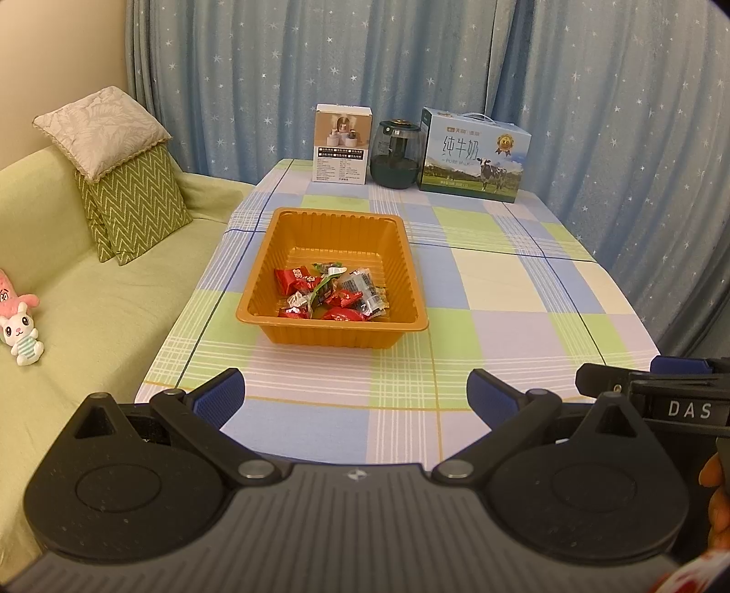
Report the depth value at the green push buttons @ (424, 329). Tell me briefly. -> I can't tell, because I don't see any green push buttons.
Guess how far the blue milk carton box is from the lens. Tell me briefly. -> 30.6 inches or so.
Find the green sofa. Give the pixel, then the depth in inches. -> (69, 297), 33.8 inches
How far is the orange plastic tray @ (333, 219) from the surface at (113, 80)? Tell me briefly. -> Close to 57.7 inches.
